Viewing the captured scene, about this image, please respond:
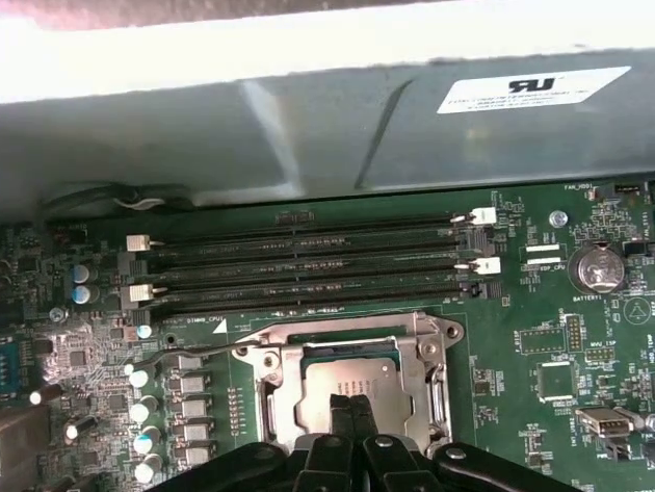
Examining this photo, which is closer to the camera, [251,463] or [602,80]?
[602,80]

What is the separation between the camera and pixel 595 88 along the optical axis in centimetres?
7.9

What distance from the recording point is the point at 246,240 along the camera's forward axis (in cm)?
18.3

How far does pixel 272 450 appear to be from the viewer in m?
0.10

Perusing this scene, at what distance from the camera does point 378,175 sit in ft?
0.49

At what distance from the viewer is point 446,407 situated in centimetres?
17.7

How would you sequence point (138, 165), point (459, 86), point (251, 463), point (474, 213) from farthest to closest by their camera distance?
point (474, 213), point (138, 165), point (251, 463), point (459, 86)

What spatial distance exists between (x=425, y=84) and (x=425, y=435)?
0.15 m

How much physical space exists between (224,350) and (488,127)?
143 mm

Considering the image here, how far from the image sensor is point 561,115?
0.310ft

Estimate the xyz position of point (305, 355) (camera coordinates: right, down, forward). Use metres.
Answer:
(-0.010, 0.047, 0.178)

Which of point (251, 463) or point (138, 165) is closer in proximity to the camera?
point (251, 463)

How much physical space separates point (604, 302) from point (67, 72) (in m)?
0.21

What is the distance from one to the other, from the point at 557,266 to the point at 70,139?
0.626ft

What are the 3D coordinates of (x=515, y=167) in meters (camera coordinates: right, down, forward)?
(0.072, -0.030, 0.157)

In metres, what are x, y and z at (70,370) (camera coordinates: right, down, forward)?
(-0.116, 0.056, 0.183)

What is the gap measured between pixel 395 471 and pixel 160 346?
12.7cm

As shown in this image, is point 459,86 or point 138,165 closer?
point 459,86

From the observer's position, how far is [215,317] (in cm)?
18.3

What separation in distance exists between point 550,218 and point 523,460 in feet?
0.36

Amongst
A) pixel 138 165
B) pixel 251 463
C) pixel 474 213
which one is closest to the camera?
pixel 251 463

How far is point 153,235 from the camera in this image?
0.18 m

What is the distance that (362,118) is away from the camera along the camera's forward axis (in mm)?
85
